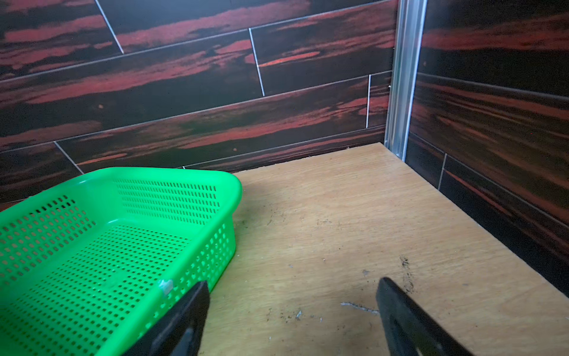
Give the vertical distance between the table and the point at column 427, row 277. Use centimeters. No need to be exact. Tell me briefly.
Its height is 0 cm.
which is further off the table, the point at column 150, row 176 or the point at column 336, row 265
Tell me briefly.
It's the point at column 150, row 176.
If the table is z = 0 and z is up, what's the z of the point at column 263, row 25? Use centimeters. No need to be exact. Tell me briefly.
It's 26 cm up.
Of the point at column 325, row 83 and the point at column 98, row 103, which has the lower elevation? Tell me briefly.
It's the point at column 325, row 83.
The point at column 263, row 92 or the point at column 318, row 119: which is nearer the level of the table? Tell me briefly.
It's the point at column 318, row 119.
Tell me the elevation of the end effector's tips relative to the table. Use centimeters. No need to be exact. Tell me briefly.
I'd estimate 13 cm.
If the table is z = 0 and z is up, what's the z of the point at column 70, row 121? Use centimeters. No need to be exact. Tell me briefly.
Its height is 17 cm.
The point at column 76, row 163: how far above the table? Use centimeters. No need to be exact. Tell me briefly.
It's 9 cm up.
